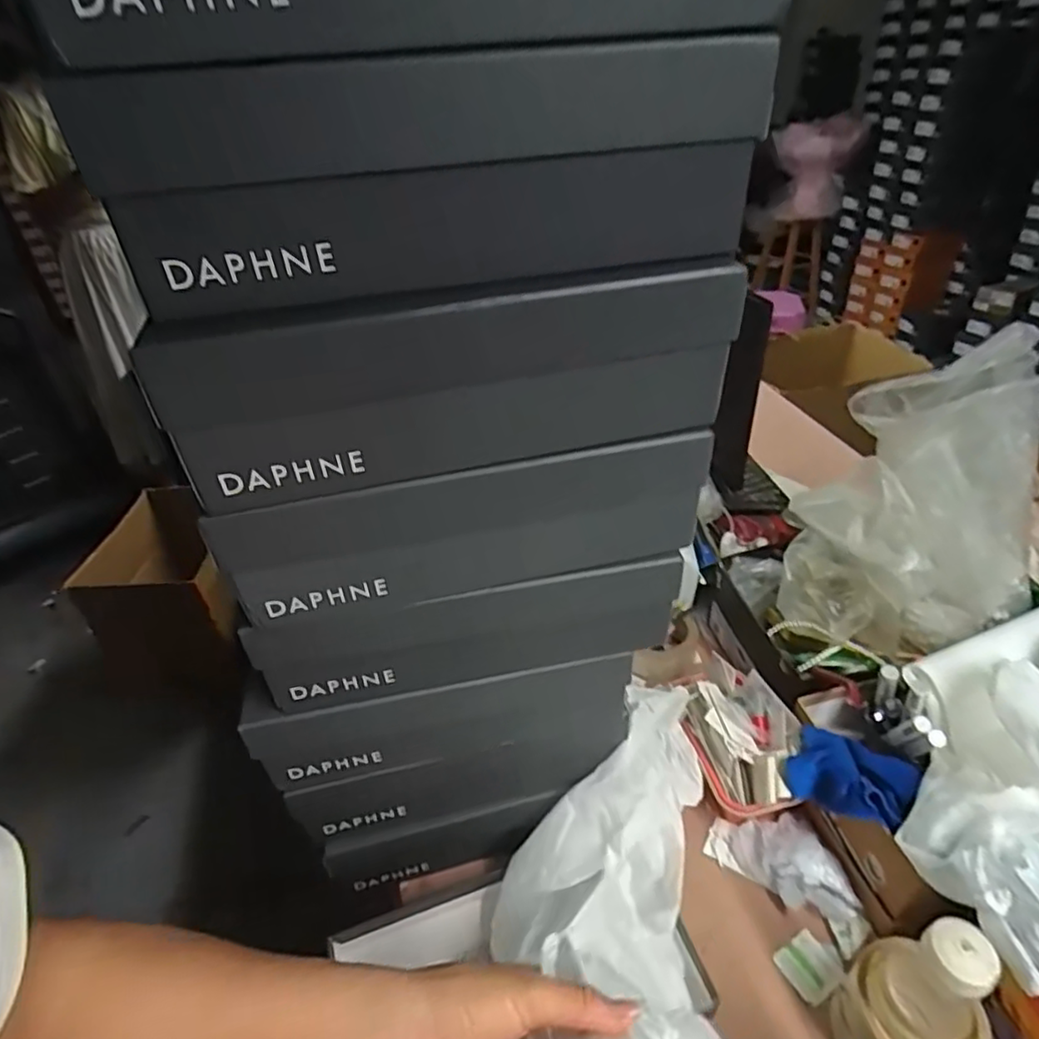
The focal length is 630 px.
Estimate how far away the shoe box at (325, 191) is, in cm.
33.0
